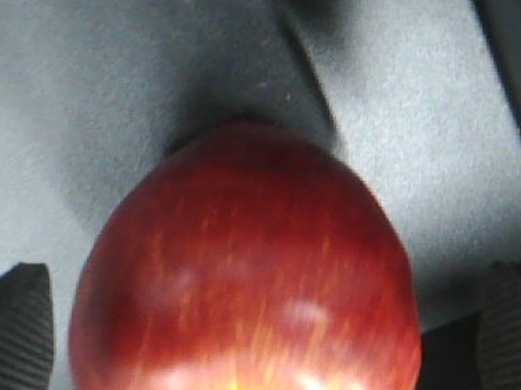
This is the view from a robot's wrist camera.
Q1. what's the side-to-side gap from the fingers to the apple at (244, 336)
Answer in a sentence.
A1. To line the gripper up with the apple at (244, 336), it needs to move 0.004 m to the left.

